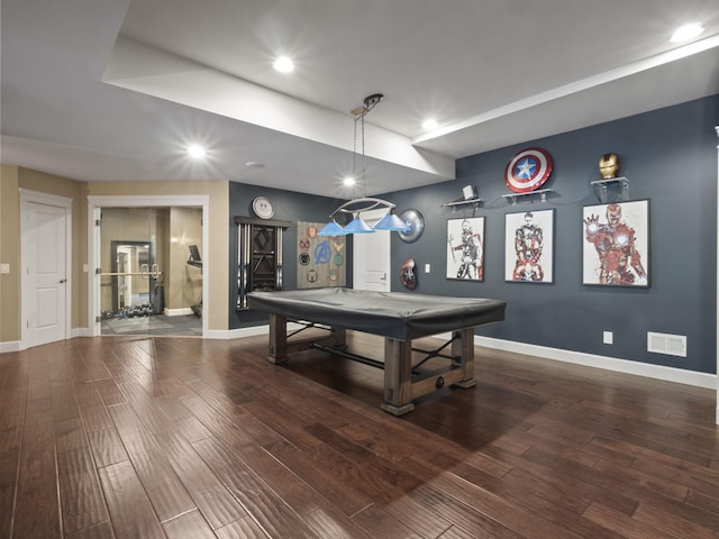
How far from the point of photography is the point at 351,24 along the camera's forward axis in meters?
2.41

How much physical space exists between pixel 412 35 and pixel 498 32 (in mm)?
599

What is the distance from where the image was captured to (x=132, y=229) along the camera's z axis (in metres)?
6.94

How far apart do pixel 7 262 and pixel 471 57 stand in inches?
235

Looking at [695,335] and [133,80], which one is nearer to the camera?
[133,80]

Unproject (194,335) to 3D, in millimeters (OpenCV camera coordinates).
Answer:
(-2647, 1057, 5684)

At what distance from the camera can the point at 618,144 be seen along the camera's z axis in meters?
3.82

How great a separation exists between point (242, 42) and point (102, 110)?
1.39 meters

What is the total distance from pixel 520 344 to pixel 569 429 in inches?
85.9

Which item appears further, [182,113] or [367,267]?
[367,267]

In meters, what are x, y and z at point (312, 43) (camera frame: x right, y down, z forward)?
(-0.34, -1.67, 2.60)

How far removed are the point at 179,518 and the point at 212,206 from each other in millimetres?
4670

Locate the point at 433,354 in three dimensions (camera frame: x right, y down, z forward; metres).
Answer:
(0.70, 0.81, 3.37)

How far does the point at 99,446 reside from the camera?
2240mm

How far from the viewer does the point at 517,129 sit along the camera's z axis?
13.4 ft

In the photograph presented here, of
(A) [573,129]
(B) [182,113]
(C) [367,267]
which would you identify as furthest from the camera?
(C) [367,267]

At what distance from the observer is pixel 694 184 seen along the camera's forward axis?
338cm

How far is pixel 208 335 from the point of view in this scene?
5477 mm

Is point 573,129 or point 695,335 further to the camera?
point 573,129

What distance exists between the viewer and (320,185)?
583 cm

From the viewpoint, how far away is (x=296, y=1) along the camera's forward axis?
219cm

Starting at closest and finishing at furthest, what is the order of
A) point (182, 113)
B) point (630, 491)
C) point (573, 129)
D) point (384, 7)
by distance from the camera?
point (630, 491)
point (384, 7)
point (182, 113)
point (573, 129)

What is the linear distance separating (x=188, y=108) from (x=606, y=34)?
126 inches
